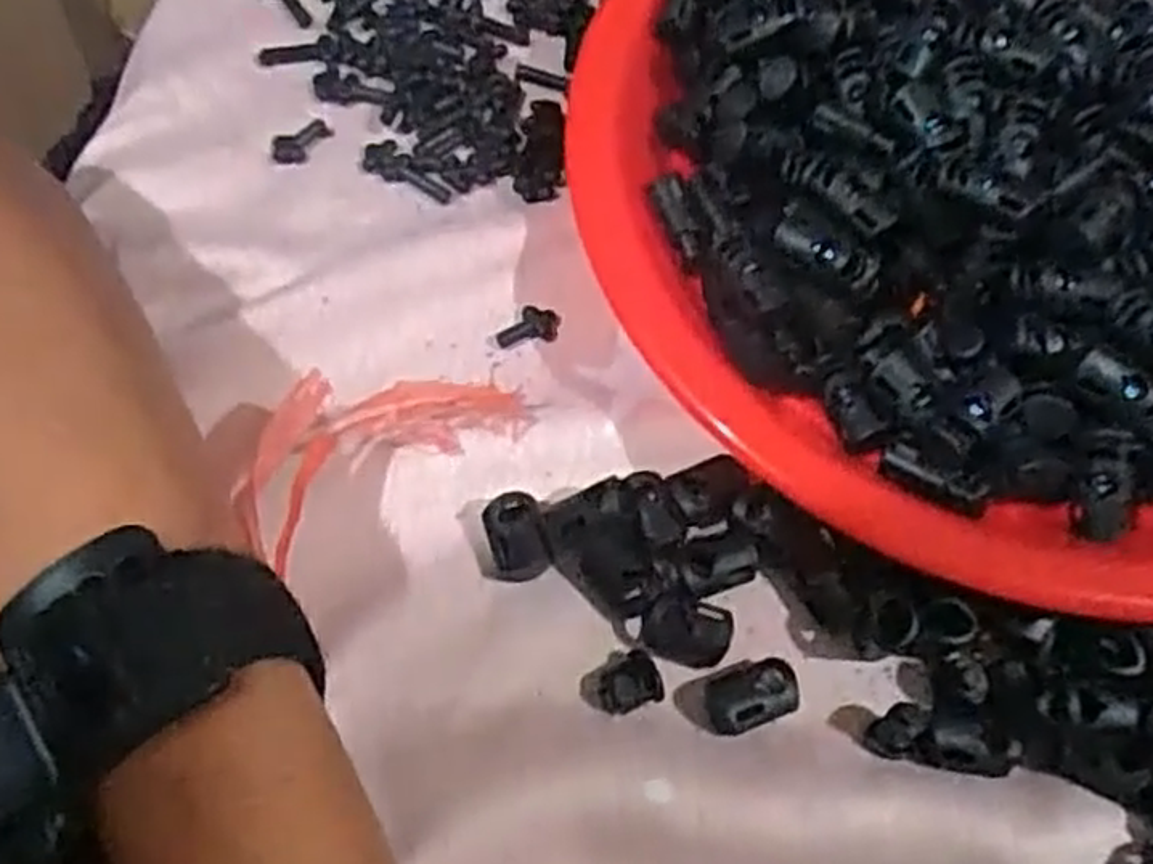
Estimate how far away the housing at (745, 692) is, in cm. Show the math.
Endpoints: (705, 712), (796, 675)
Actual size ≈ 2.2 cm
Size in the image = √((796 - 705)² + (712 - 675)²) = 98 px
Focal length ≈ 1110 px
Distance = focal length · actual size / size in the image = 1110 · 2.2 / 98 = 24.9 cm
